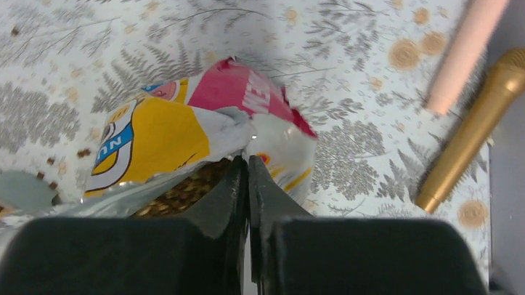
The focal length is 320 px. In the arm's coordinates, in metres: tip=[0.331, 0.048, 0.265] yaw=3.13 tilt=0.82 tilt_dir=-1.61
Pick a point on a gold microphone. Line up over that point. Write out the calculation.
Gold microphone: pixel (515, 70)
Where the gripper would land: (244, 127)
Offset right in the image ≈ 0.330 m
Offset up in the image ≈ 0.070 m
Image right, in the arm's axes = (cos(yaw), sin(yaw)) = (cos(3.13), sin(3.13)) = (-1.000, 0.012)
Image up, in the arm's axes = (-sin(yaw), cos(yaw)) = (-0.012, -1.000)
Move = offset right × image right + offset up × image up = 0.330 × (-1.000, 0.012) + 0.070 × (-0.012, -1.000) = (-0.331, -0.066) m
Goal = tip + move = (0.331, 0.048) + (-0.331, -0.066) = (0.000, -0.018) m
Length of the move = √((-0.331)² + (-0.066)²) = 0.338 m
Lined up before moving (within 0.02 m)? 0.338 ≥ 0.02, so no
